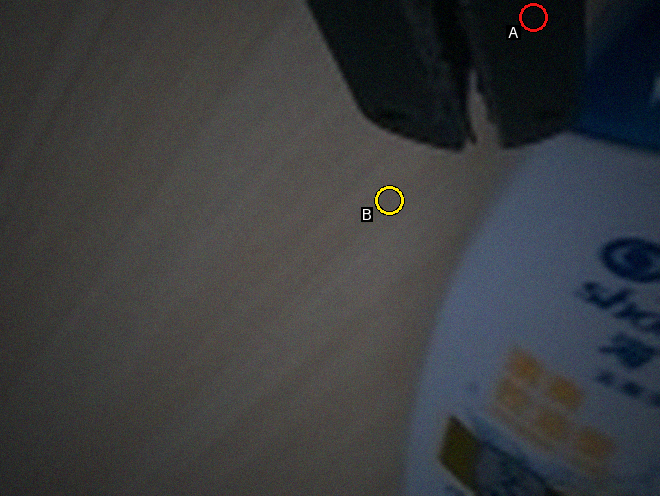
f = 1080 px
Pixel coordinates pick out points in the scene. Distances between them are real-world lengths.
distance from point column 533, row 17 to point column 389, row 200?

About 111 millimetres

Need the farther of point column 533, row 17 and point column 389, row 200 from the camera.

Point column 389, row 200

